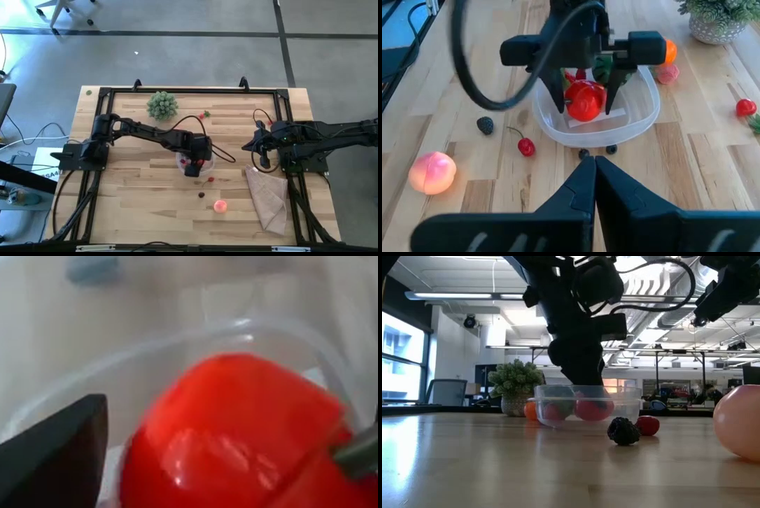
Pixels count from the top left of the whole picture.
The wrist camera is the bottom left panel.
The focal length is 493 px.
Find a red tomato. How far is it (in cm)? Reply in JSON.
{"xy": [249, 475], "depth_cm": 7.9}
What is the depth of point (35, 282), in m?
0.14
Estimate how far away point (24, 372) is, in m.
0.14
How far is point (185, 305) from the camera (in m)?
0.14
